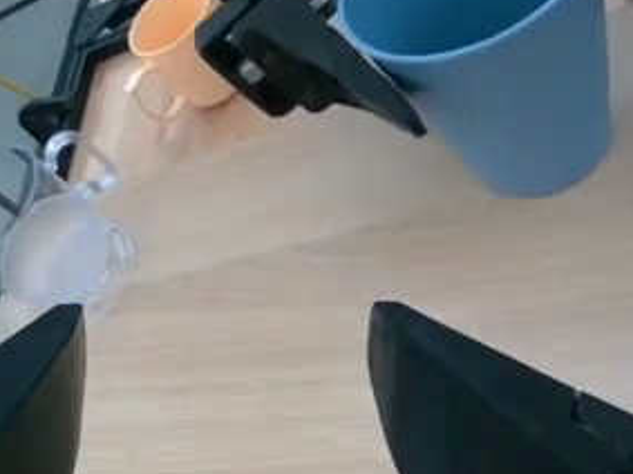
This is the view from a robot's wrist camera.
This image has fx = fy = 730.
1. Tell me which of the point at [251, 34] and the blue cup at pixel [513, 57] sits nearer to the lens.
The blue cup at pixel [513, 57].
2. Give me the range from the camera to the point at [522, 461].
7.5 cm.
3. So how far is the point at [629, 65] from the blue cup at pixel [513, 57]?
12.2 cm.
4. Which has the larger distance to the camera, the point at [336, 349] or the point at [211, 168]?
The point at [211, 168].
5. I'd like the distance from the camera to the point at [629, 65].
32.3 cm.
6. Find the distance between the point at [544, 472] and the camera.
7.2 cm.
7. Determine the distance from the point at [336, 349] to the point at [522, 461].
24.3 cm.
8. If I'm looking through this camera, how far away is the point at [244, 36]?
27.0 cm.
